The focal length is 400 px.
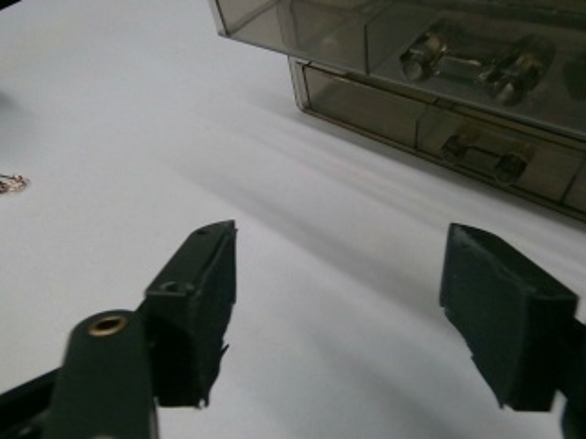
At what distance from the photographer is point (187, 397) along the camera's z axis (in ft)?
0.24

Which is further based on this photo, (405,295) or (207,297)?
(405,295)

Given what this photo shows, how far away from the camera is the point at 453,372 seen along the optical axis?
13.9 cm

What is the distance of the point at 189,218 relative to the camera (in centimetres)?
21.0

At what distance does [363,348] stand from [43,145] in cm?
26.2

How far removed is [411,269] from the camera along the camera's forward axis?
0.17m

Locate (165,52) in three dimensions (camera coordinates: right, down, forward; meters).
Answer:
(-0.106, -0.140, 0.334)

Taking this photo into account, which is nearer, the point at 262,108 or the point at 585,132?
the point at 585,132

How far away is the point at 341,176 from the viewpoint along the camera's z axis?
0.21 metres

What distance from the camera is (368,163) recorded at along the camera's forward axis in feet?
0.69

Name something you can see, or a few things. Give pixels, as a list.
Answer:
- drawer box (499, 83)

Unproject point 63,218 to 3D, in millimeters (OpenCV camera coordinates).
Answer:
(-132, -1, 230)

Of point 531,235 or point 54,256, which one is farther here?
point 54,256

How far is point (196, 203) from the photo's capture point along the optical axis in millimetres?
216

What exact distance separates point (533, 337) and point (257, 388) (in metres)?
0.11

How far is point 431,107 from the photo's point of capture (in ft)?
0.59

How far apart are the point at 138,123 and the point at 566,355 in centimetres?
27.4

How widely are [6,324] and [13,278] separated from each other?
1.08 inches
